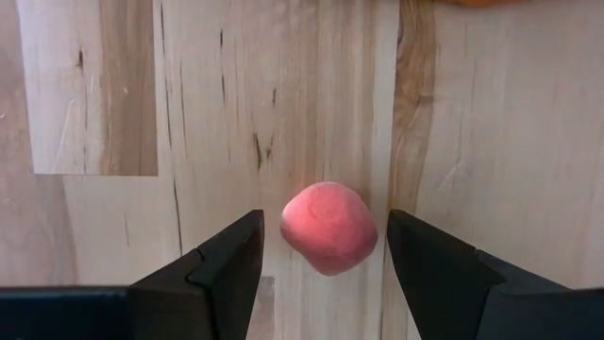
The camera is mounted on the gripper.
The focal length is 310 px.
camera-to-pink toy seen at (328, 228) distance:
10 cm.
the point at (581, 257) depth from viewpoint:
13 cm.
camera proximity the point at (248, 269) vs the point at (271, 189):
The point at (248, 269).
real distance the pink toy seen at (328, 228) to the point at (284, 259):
3 cm.
